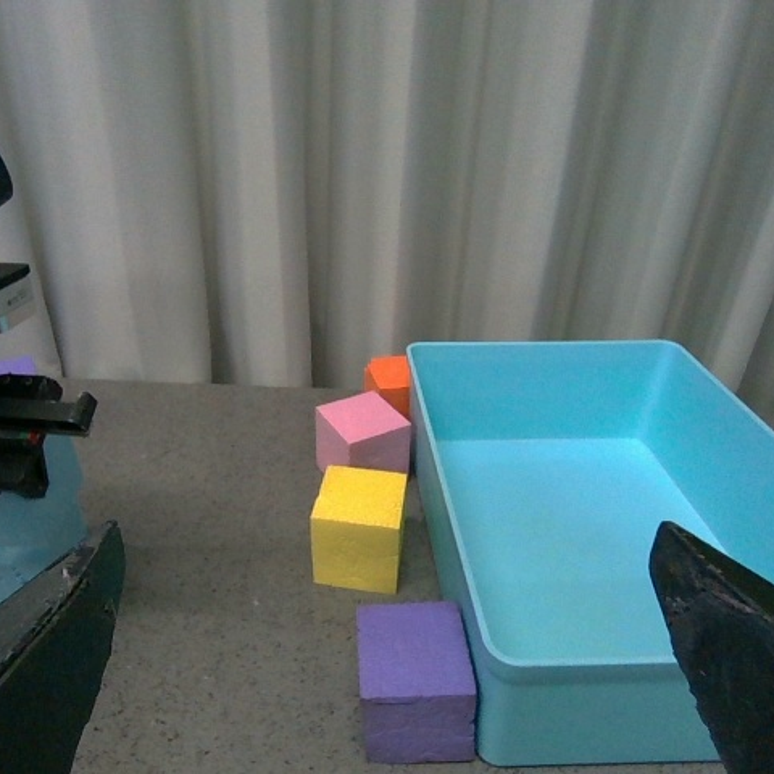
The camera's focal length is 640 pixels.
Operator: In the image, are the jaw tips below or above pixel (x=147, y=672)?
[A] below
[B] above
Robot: B
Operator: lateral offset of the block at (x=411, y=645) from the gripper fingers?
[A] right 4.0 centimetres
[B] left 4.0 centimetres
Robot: A
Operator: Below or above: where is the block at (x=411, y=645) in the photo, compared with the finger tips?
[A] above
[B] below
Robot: B
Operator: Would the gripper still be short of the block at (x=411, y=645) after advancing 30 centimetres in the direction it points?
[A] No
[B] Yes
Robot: A
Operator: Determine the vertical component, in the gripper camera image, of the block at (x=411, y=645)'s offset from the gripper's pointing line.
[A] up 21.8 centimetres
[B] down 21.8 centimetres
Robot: B
